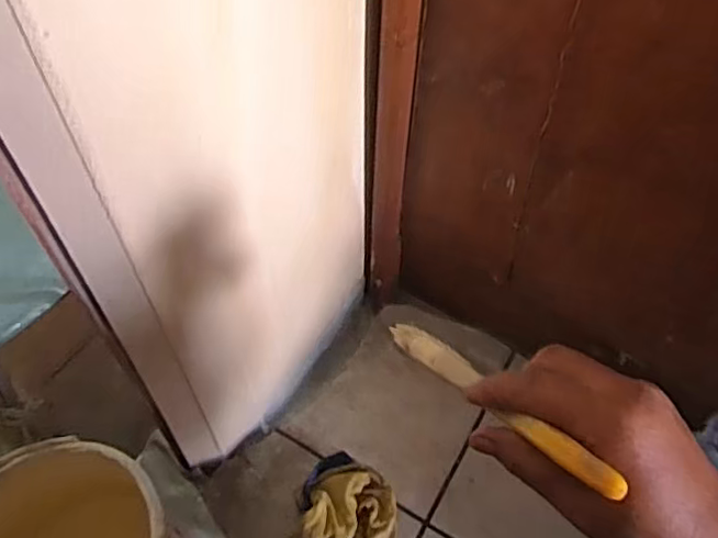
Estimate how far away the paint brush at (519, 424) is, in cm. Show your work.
Edge pixels: (393, 325), (627, 496)
Physical size parallel to the image plane ≈ 15.4 cm
Size in pixels = √((627 - 393)² + (496 - 325)²) = 290 px
Focal length ≈ 650 px
Distance = focal length · physical size / size in pixels = 650 · 15.4 / 290 = 34.5 cm
